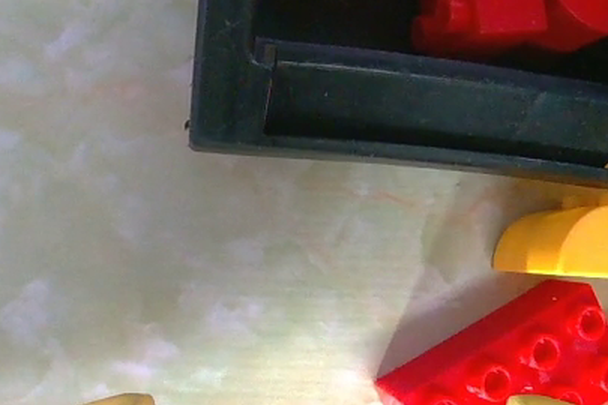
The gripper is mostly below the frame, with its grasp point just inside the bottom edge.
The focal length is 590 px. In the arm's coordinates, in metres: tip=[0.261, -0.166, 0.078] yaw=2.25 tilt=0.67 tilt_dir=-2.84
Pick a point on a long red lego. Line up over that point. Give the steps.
Long red lego: at (548, 345)
Spot straight below the gripper: (262, 338)
Gap right in the image ≈ 0.072 m
Gap up in the image ≈ -0.002 m
Image right, in the arm's axes = (cos(yaw), sin(yaw)) = (cos(2.25), sin(2.25)) = (-0.628, 0.778)
Image up, in the arm's axes = (-sin(yaw), cos(yaw)) = (-0.778, -0.628)
Move = gap right × image right + gap up × image up = 0.072 × (-0.628, 0.778) + (-0.002) × (-0.778, -0.628) = (-0.044, 0.057) m
New position = tip + move = (0.261, -0.166) + (-0.044, 0.057) = (0.217, -0.109) m
Distance to move = √((-0.044)² + 0.057²) = 0.072 m
Lined up before the move (within 0.02 m)? 0.072 ≥ 0.02, so no
